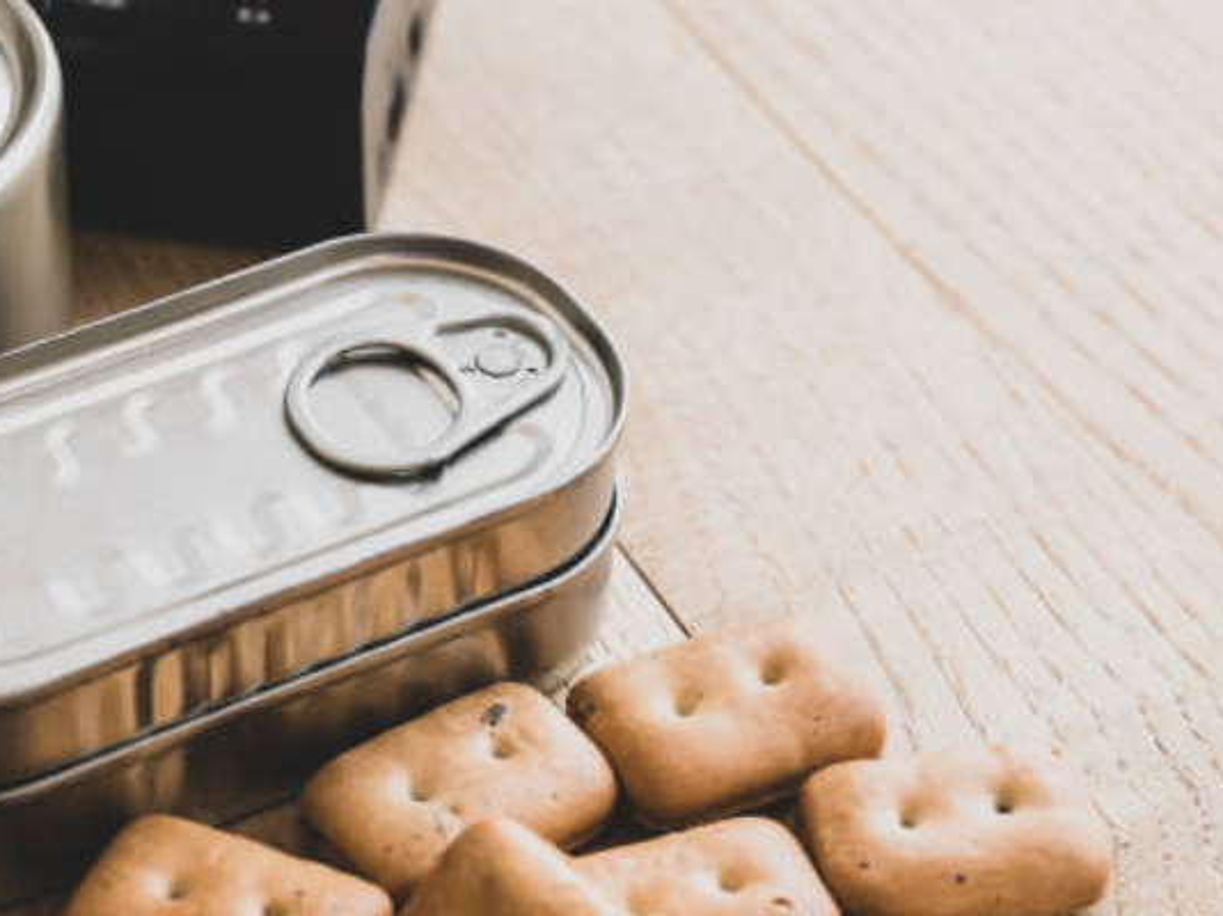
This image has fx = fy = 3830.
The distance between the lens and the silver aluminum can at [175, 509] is 45.2 cm.
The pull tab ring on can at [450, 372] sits 46.7 cm from the camera.
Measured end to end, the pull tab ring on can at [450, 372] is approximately 3.5 cm.
